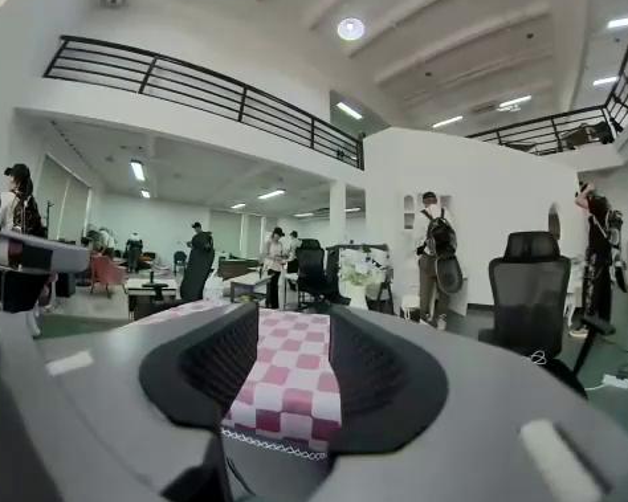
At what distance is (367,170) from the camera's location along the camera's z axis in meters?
4.157

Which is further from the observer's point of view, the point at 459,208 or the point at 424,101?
the point at 424,101

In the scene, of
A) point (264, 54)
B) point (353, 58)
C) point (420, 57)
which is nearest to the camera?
point (264, 54)

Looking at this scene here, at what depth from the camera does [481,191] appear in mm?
2580

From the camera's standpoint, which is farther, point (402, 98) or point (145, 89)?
point (402, 98)

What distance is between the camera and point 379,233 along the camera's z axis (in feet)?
12.428

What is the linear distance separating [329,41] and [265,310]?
5871 mm

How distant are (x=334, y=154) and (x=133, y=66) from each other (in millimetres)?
4041

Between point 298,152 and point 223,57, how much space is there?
7.215 ft

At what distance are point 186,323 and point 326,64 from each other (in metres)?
5.564

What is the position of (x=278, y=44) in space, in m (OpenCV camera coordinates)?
(-0.645, -4.178, 2.706)

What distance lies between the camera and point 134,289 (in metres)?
1.776

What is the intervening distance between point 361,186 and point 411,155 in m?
1.300

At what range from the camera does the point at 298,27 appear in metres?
2.857

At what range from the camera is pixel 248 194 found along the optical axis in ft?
16.147

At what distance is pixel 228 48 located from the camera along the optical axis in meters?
2.177

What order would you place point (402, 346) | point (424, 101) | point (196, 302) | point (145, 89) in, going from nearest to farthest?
point (402, 346)
point (196, 302)
point (145, 89)
point (424, 101)

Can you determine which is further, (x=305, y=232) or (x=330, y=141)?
(x=305, y=232)

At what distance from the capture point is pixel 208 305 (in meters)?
0.990

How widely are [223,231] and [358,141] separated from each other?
4.616 m

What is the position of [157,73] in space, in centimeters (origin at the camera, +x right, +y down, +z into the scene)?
(-224.2, -243.6, 162.2)

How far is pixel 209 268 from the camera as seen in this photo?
4.922 ft

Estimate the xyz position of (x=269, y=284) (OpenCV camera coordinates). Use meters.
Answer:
(-0.779, 0.601, 3.533)
